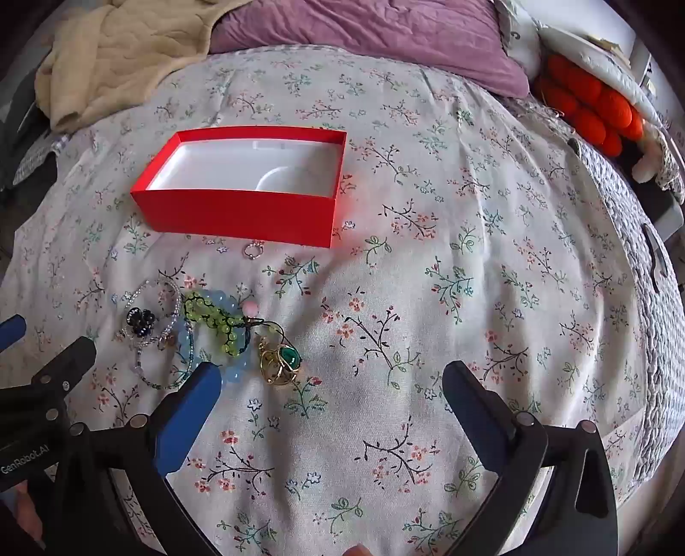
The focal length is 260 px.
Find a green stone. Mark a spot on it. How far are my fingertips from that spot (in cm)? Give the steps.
Where the fingertips would meet: pixel (337, 360), depth: about 12.9 cm
Green stone: pixel (289, 354), depth: about 17.1 cm
Ahead = object depth - fingertip depth = 17.1 - 12.9 = 4.2 cm
Right of the fingertips: about -3.2 cm
Down from the fingertips: about 0.8 cm
Total distance = sqrt(ahead^2 + right^2 + down^2) = sqrt(4.2^2 + (-3.2)^2 + 0.8^2) = 5.3 cm
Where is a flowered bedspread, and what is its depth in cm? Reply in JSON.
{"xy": [476, 244], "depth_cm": 22.3}
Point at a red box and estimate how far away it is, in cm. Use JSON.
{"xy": [186, 192], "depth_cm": 16.7}
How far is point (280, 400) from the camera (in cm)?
16.1
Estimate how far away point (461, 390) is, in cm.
8.7
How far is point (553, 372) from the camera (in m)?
0.16
